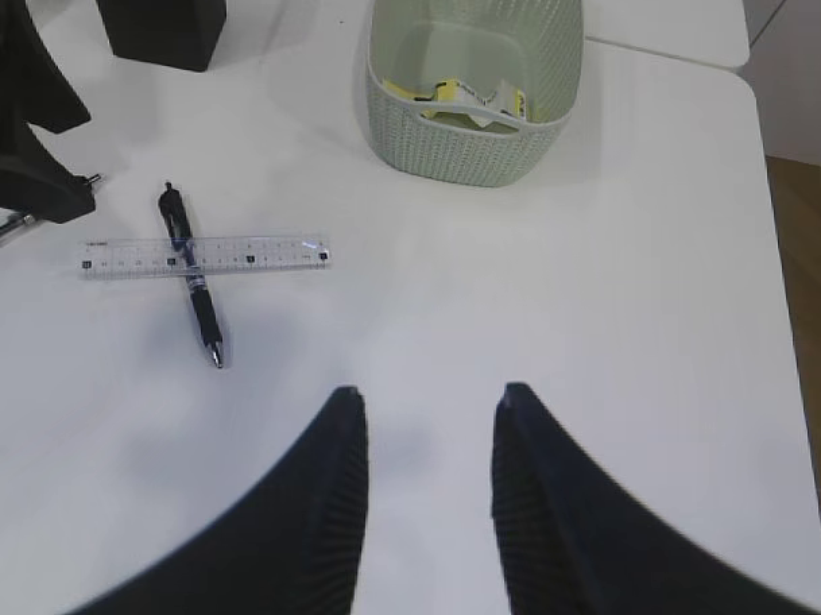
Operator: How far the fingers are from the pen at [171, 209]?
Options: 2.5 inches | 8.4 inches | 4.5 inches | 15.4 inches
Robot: 15.4 inches
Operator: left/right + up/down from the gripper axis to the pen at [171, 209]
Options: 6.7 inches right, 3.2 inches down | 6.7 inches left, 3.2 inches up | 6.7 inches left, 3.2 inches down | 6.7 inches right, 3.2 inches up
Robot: 6.7 inches left, 3.2 inches down
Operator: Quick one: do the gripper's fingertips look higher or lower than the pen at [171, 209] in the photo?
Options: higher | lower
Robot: lower
